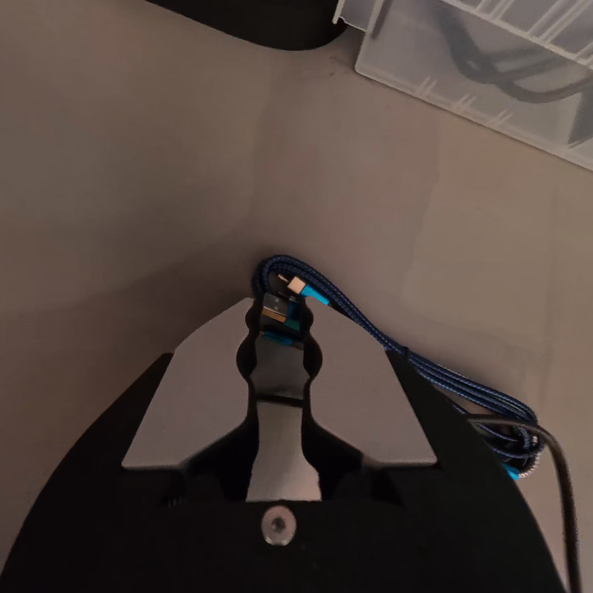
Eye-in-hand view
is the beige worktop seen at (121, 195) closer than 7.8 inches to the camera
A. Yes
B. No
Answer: A. Yes
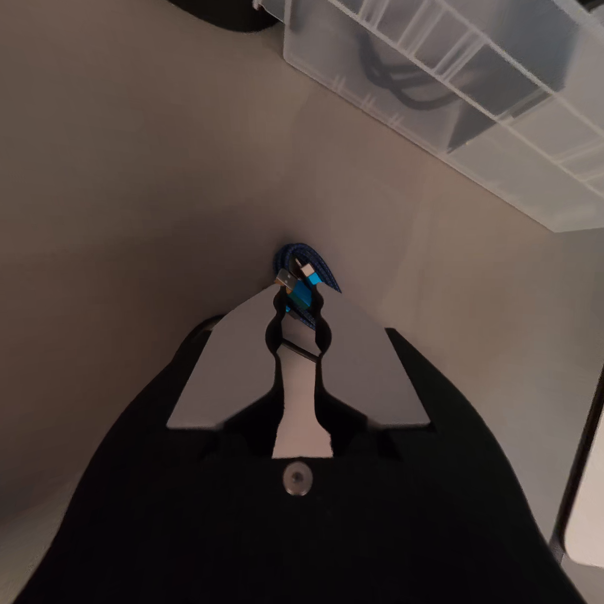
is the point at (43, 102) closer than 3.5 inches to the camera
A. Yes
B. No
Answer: B. No
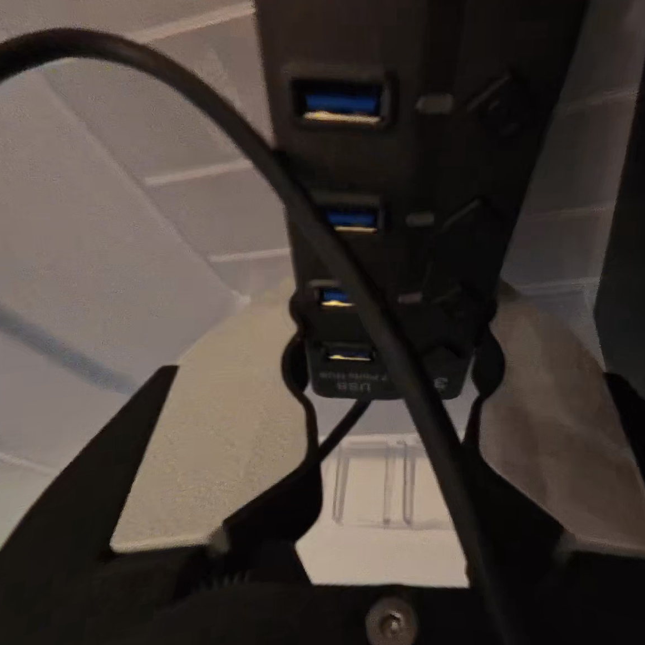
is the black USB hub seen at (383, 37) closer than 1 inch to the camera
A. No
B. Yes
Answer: A. No
